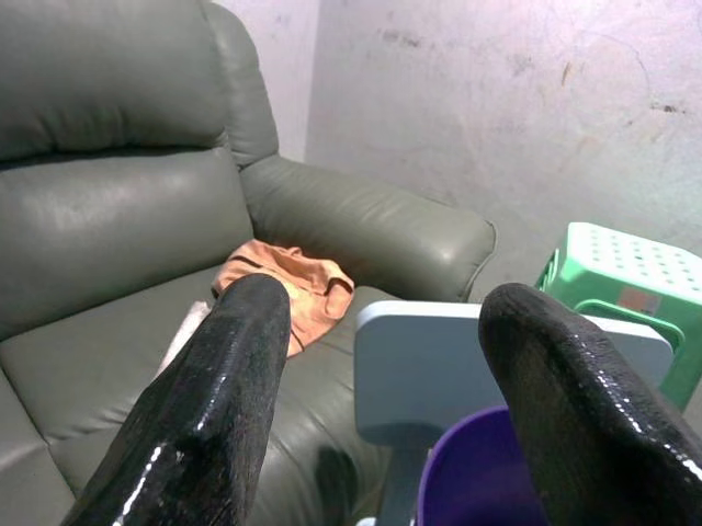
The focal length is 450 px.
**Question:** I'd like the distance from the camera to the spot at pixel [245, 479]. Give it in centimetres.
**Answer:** 6.8

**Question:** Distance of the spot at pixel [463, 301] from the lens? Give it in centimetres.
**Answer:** 82.7

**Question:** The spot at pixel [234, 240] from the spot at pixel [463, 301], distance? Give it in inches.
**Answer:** 19.3

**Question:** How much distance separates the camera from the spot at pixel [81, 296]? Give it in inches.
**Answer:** 30.6

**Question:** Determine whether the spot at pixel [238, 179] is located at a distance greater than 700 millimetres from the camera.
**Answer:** yep

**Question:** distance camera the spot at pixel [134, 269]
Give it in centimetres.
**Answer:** 81.7

